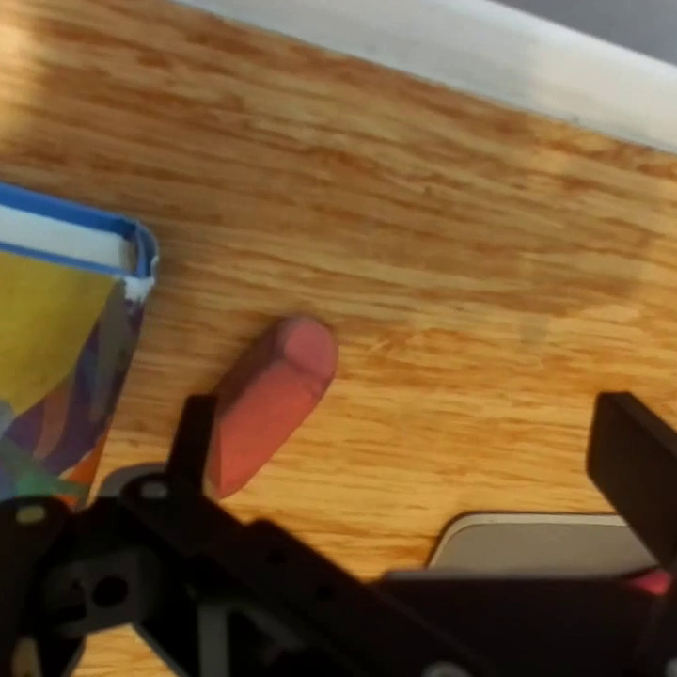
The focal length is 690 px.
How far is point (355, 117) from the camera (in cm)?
15.1
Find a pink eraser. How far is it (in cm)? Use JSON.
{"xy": [275, 405], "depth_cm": 17.1}
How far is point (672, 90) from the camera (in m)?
0.17
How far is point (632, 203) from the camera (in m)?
0.18
